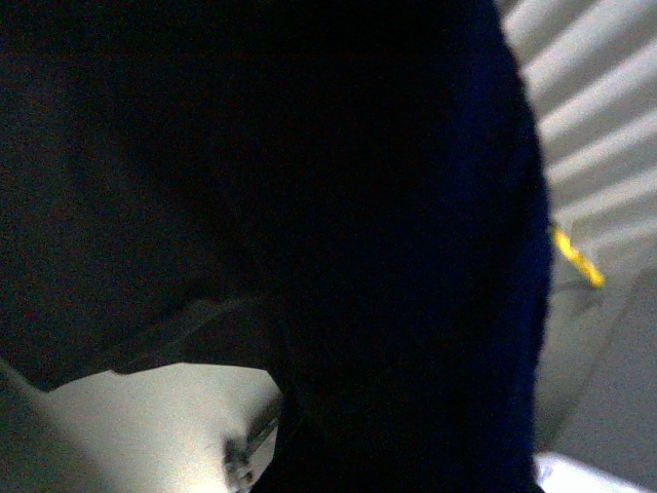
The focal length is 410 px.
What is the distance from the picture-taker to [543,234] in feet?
0.224

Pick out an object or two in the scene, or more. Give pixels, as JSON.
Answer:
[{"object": "black T-shirt", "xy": [339, 206]}]
